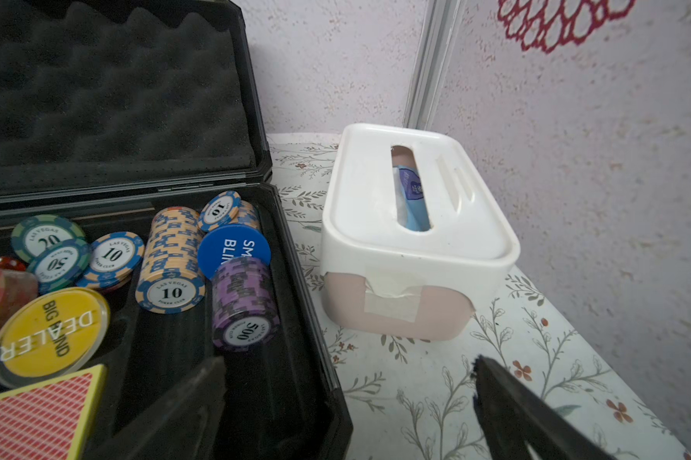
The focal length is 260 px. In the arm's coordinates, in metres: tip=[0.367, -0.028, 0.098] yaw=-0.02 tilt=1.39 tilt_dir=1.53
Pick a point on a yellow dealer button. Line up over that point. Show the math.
Yellow dealer button: at (48, 340)
Spot straight below the gripper: (345, 417)
Error right in the picture: about -0.171 m
Error up in the picture: about 0.035 m
Picture right, in the arm's axes = (cos(yaw), sin(yaw)) = (cos(-0.02), sin(-0.02)) = (1.000, -0.020)
Picture up, in the arm's axes = (-sin(yaw), cos(yaw)) = (0.020, 1.000)
Move = error right * picture right + error up * picture up = -0.171 * (1.000, -0.020) + 0.035 * (0.020, 1.000) = (-0.170, 0.038) m
New position = tip + move = (0.367, -0.028) + (-0.170, 0.038) = (0.197, 0.010) m
Distance to move = sqrt((-0.170)^2 + 0.038^2) = 0.174 m
Lined up to begin with (within 0.02 m)? 0.174 >= 0.02, so no
